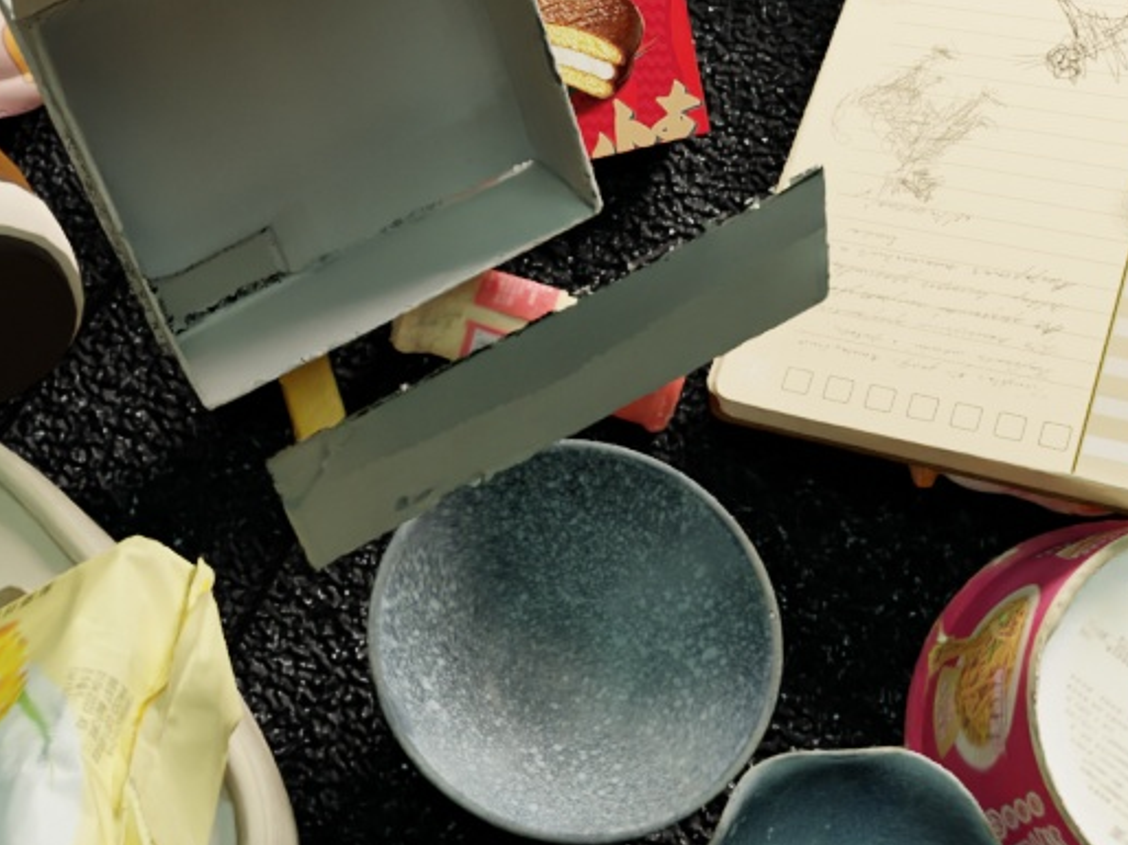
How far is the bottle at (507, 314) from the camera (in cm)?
74.1
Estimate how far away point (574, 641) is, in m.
0.661
